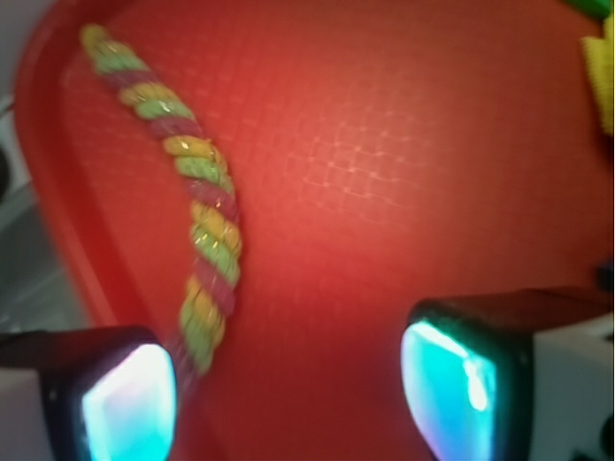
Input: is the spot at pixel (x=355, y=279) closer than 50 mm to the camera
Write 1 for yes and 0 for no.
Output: 0
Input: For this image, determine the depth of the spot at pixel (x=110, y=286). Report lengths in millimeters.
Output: Somewhere near 127 mm.
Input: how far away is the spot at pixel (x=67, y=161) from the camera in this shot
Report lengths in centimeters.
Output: The camera is 13.4 cm from the spot at pixel (x=67, y=161).
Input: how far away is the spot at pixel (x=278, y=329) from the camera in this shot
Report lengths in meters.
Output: Depth: 0.130 m.
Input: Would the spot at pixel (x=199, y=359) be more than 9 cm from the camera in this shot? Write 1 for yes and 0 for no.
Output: 1
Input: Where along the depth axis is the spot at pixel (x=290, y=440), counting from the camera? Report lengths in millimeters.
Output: Its depth is about 129 mm.
